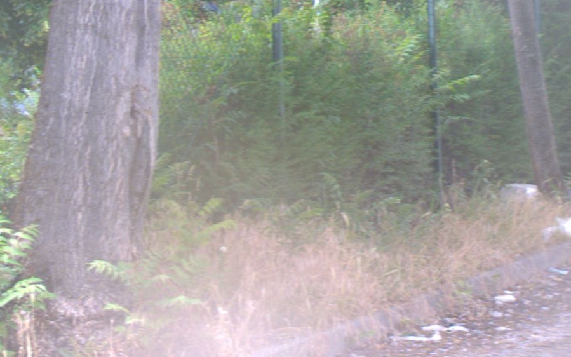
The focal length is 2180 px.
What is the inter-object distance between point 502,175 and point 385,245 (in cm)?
318

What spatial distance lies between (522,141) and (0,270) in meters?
8.07

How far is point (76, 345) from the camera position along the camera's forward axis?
31.2 feet

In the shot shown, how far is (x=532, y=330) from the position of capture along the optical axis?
1158cm

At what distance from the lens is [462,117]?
15.7 m

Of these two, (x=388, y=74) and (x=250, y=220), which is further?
(x=388, y=74)

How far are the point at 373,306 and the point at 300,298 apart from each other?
2.10 feet

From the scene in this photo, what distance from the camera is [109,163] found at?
9.60m

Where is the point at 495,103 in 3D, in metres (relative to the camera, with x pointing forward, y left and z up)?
(16.28, -1.56, 0.55)

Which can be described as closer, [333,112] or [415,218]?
[333,112]

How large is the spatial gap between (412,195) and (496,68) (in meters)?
2.19

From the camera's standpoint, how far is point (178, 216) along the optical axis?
11034 mm

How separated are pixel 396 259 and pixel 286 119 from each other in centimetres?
144

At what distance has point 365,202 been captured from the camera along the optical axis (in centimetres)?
1374

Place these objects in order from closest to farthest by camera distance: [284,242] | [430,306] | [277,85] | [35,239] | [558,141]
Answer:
[35,239] → [284,242] → [430,306] → [277,85] → [558,141]

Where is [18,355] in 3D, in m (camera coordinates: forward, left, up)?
(9.34, 1.14, -0.75)

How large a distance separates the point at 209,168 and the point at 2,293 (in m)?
2.88

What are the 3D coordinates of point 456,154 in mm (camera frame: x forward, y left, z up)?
(15479, -1214, 167)

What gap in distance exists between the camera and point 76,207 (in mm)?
9633

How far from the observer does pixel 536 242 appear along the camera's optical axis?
1357cm

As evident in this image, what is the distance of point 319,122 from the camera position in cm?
1279

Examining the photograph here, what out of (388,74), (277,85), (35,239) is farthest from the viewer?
(388,74)

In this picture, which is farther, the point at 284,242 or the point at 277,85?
the point at 277,85
